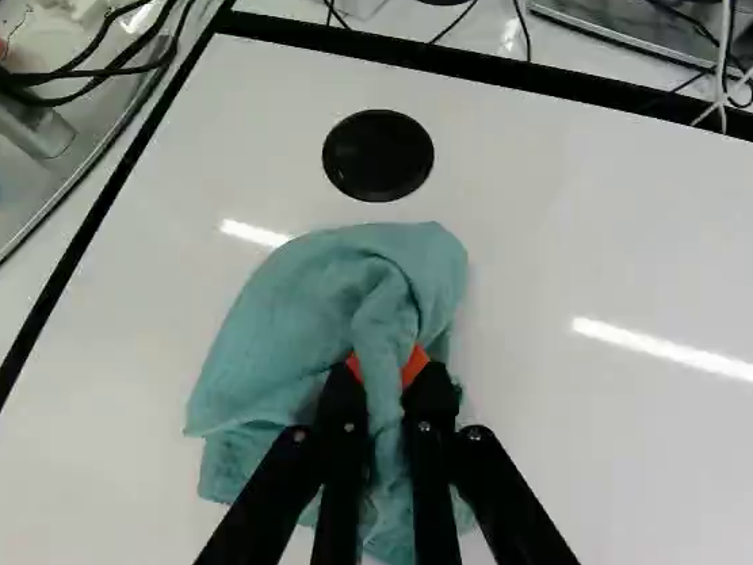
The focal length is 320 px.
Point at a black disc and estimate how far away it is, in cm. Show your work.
Pixel: (379, 156)
Edges: (321, 156), (434, 156)
Apparent span = 434 - 321 = 113 px
True span ≈ 9.0 cm
Depth = focal length × true span / apparent span = 320 × 9.0 / 113 = 25.5 cm
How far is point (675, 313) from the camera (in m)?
0.219
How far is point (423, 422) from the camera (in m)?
0.126
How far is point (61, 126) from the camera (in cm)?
30.5
